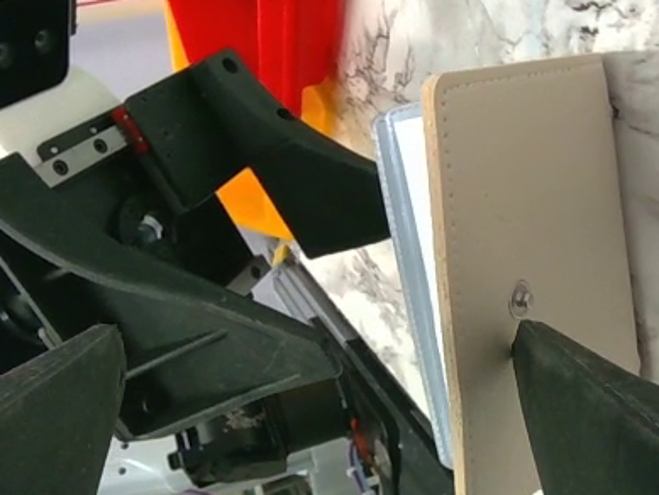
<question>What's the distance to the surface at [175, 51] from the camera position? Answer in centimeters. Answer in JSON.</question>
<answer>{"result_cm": 53.7}</answer>
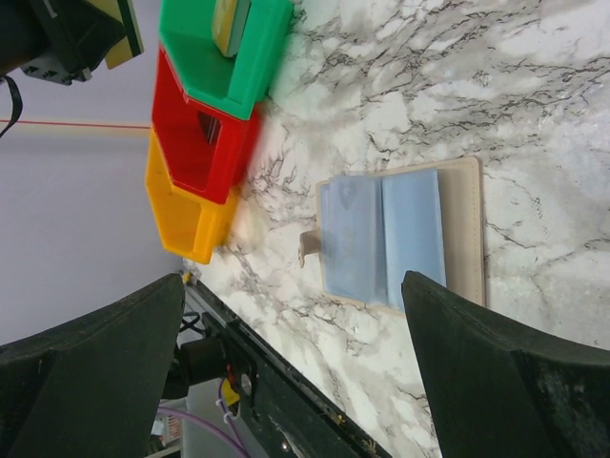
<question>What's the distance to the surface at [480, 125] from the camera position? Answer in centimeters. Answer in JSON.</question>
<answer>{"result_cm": 20.7}</answer>
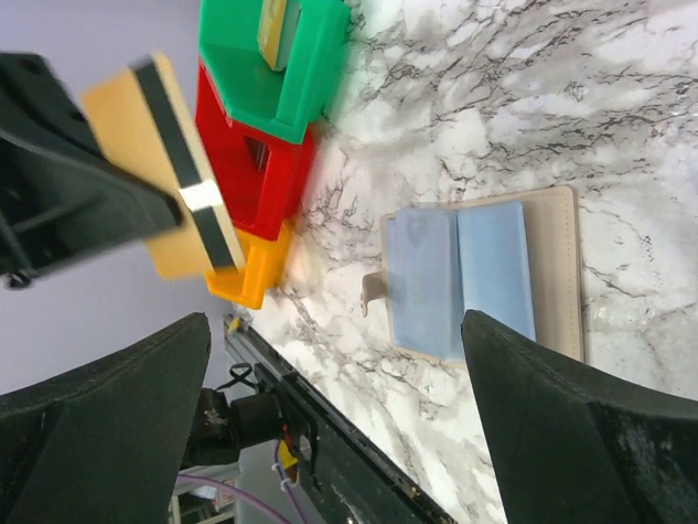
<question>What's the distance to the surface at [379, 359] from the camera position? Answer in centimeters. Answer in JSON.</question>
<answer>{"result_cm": 36.2}</answer>
